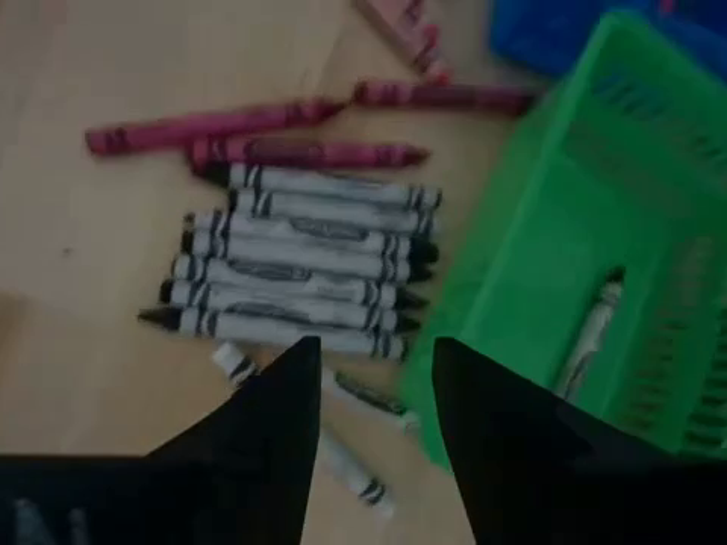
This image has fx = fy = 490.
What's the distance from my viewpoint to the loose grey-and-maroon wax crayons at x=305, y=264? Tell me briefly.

The loose grey-and-maroon wax crayons at x=305, y=264 sits about 170 millimetres away.

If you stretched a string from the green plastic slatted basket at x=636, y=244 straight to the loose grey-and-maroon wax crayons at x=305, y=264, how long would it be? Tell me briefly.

Approximately 150 millimetres.

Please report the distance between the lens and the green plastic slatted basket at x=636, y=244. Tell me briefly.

Roughly 222 millimetres from the viewpoint.

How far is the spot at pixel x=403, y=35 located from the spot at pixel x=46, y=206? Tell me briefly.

Around 146 millimetres.

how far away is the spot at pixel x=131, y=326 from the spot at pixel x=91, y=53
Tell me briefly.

I'd say 94 millimetres.

